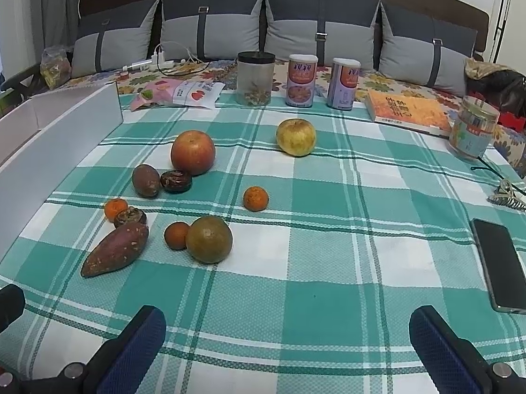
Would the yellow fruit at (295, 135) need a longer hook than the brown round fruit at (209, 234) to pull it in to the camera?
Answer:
yes
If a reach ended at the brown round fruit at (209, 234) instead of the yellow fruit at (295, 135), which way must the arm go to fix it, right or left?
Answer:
right
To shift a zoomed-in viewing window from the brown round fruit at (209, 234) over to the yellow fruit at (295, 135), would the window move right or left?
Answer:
right
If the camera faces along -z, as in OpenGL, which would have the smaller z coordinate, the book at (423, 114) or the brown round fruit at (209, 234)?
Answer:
the book
